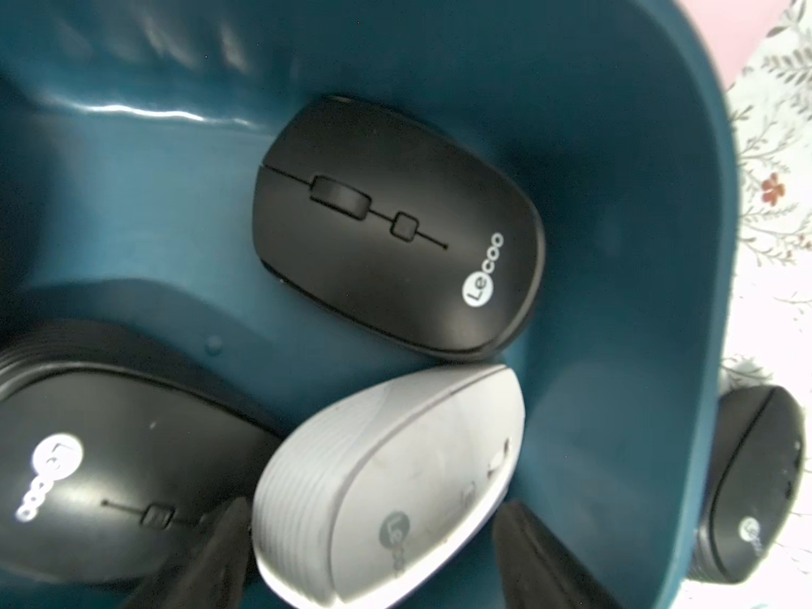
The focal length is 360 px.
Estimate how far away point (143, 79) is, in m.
0.10
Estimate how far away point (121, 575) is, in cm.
9.1
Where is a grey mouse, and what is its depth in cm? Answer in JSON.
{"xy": [390, 500], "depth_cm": 8.7}
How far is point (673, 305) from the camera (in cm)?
9.5
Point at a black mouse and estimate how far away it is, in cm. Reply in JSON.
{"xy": [100, 473], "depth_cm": 8.6}
